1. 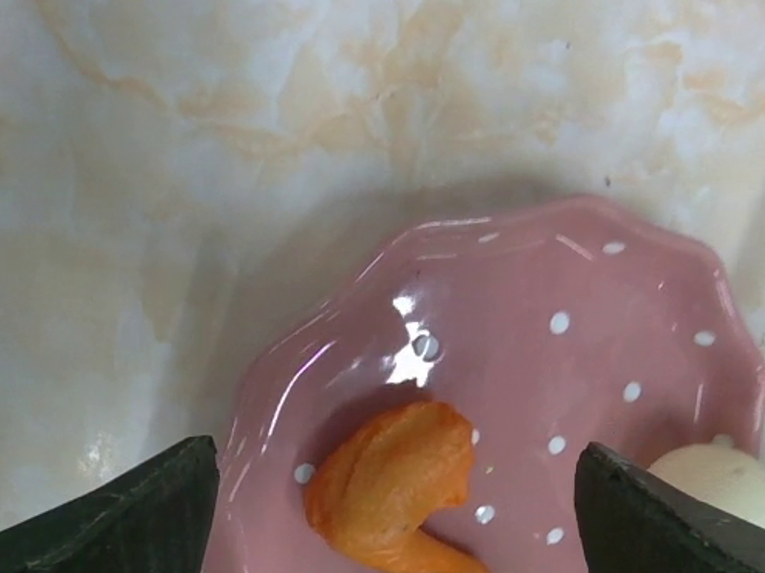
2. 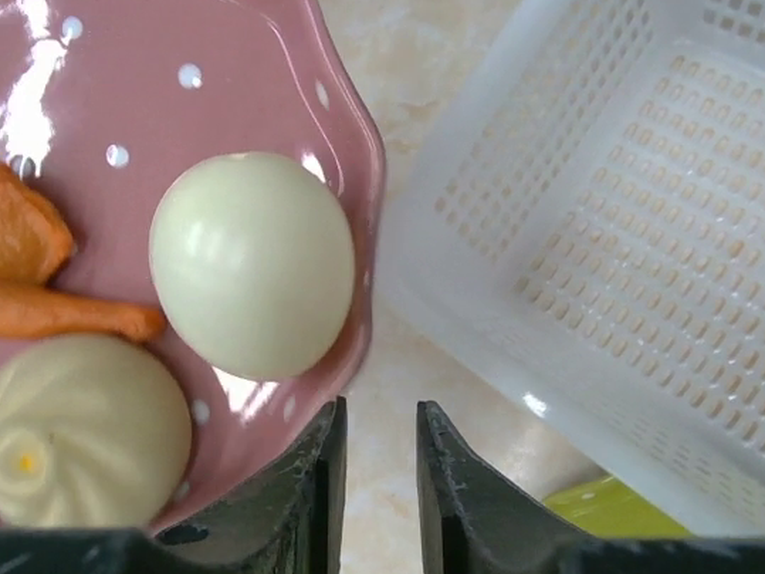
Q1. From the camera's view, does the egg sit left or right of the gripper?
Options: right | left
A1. left

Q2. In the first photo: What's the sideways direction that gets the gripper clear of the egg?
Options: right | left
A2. left

